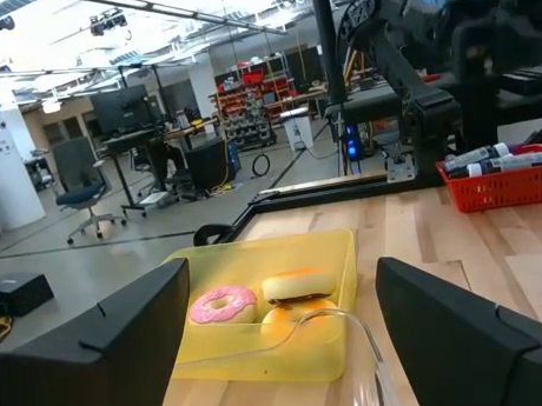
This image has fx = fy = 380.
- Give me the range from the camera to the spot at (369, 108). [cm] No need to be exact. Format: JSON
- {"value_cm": 108}
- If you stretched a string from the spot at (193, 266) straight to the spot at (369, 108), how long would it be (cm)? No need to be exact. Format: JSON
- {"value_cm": 75}
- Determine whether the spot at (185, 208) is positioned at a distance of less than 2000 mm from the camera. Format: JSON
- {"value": false}
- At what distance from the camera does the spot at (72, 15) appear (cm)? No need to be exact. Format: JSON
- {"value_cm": 501}
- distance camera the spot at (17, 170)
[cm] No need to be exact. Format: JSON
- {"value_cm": 542}
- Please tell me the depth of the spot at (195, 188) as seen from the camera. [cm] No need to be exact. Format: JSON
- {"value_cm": 500}
